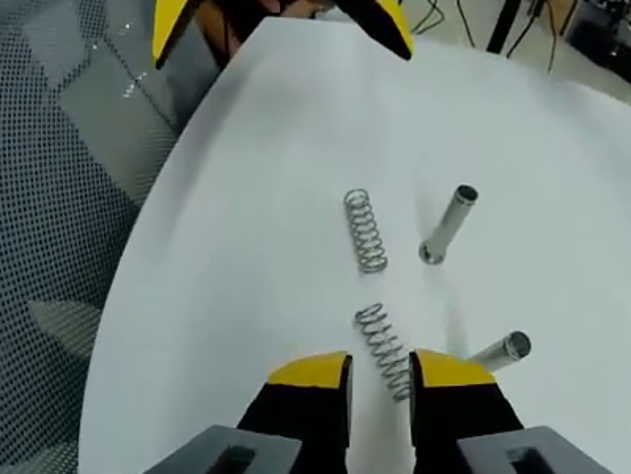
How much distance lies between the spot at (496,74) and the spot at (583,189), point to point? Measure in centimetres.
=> Approx. 21.5cm.
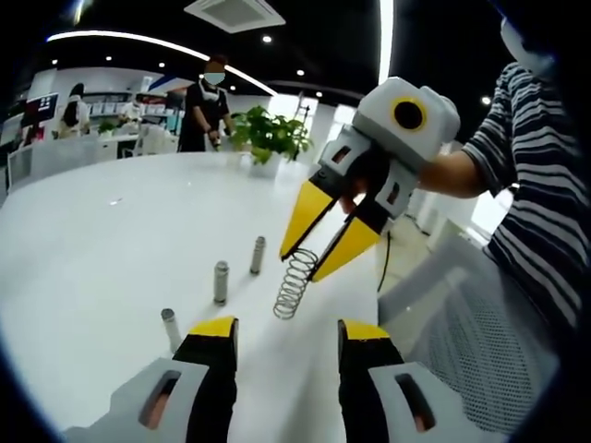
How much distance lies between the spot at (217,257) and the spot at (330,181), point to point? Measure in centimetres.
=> Approx. 22.2cm.
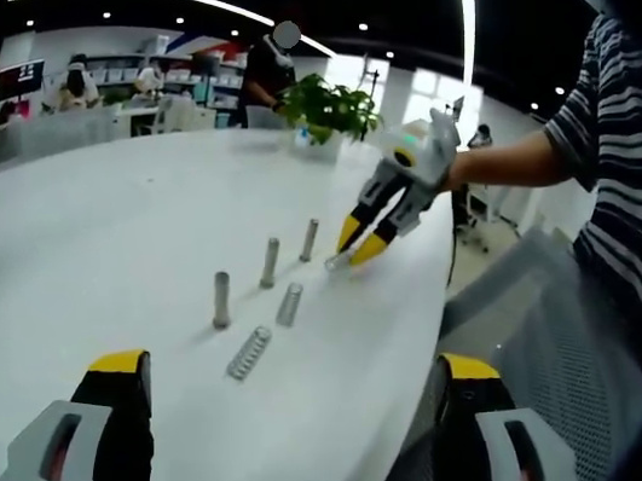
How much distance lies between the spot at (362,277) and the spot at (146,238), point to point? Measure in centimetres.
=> Approx. 29.6cm.
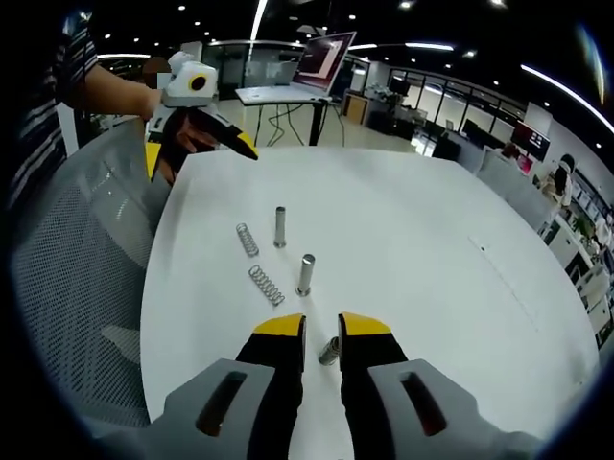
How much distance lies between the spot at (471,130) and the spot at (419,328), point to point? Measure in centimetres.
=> Approx. 512.5cm.
